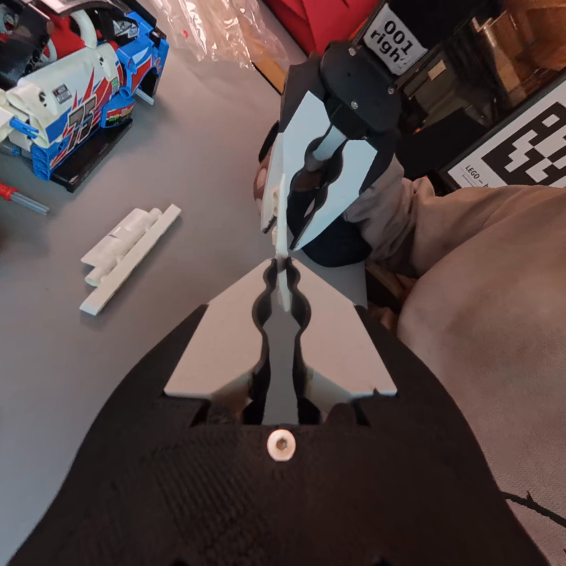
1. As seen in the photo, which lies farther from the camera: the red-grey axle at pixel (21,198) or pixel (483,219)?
pixel (483,219)
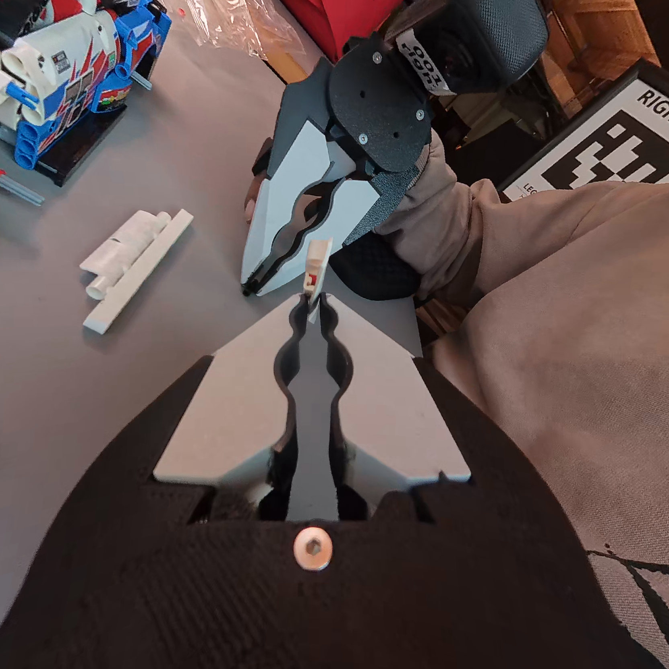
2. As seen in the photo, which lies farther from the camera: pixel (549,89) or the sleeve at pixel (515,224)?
pixel (549,89)
